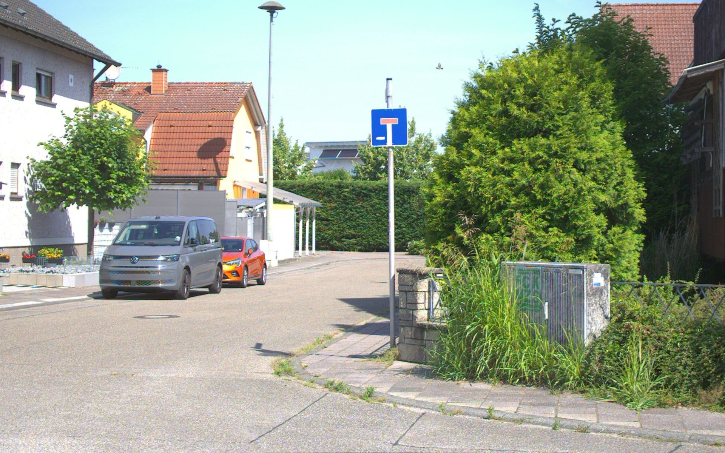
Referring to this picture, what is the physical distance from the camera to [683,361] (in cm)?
1081

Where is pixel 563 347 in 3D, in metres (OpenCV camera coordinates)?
(1.83, 1.12, 11.61)

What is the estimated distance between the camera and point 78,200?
36.3 m

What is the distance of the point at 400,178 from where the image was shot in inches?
3027

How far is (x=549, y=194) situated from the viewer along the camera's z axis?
16896 mm

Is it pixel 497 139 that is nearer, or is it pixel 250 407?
pixel 250 407

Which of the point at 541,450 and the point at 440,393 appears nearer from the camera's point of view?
the point at 541,450

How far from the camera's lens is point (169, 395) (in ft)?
38.1

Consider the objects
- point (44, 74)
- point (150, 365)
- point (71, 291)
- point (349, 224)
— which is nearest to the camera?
point (150, 365)

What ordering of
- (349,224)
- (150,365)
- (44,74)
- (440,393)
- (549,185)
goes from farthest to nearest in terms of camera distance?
(349,224), (44,74), (549,185), (150,365), (440,393)

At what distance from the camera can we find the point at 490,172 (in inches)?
680

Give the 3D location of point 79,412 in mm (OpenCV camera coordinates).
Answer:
(-2260, 1527, 10413)

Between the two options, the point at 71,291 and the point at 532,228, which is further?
the point at 71,291

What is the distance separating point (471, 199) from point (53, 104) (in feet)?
74.9

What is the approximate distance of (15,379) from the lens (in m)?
12.6

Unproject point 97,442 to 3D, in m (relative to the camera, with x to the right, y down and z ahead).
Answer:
(-1.83, 1.53, 9.01)

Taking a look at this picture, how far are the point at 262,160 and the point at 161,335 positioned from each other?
1879 inches

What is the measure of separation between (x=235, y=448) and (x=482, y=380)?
391cm

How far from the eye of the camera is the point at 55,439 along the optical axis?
909cm

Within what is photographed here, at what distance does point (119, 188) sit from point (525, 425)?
27998 millimetres

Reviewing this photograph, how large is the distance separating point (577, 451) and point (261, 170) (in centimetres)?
5732

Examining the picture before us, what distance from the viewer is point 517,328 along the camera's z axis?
12.0 m

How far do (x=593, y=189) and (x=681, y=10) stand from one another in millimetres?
39682
